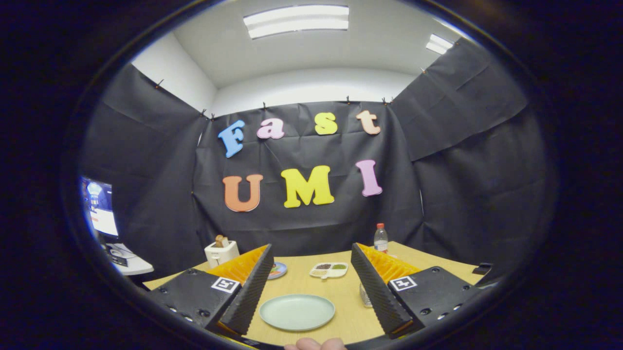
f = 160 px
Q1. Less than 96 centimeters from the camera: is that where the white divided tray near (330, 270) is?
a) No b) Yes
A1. b) Yes

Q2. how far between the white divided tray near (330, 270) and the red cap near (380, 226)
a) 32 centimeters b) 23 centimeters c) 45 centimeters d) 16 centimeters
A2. a) 32 centimeters

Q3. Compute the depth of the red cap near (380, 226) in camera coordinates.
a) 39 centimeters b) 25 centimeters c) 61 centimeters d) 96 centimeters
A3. c) 61 centimeters

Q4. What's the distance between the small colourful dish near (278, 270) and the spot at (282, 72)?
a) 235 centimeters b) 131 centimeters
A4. a) 235 centimeters

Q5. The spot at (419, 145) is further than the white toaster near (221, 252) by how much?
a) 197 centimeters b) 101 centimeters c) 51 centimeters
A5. c) 51 centimeters

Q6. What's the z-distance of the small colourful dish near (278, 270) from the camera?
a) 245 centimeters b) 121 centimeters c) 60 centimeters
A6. c) 60 centimeters

